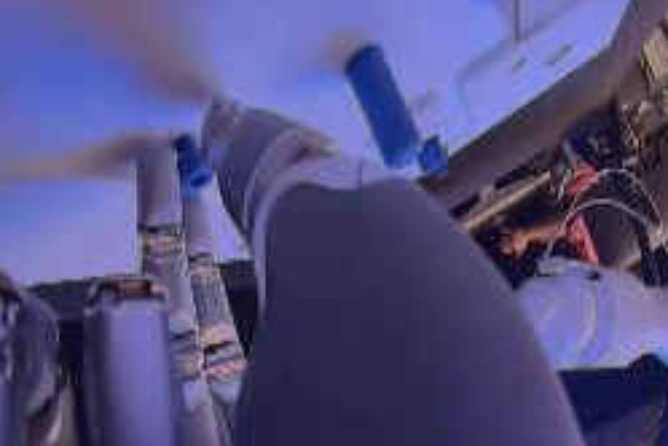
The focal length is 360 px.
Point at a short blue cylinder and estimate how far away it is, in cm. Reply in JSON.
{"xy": [398, 141], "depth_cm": 12.3}
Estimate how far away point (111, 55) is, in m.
0.092
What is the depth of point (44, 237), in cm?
15.4
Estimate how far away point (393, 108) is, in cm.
12.4
